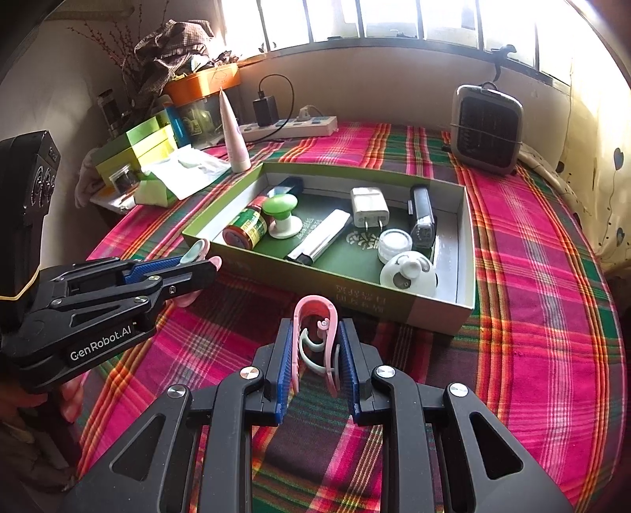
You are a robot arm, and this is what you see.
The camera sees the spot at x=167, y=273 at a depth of 5 inches.
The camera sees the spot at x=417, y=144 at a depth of 15 inches.
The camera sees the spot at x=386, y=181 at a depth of 9 inches.
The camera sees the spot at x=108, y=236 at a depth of 13 inches.
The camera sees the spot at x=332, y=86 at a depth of 19 inches.
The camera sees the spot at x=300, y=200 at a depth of 11 inches.
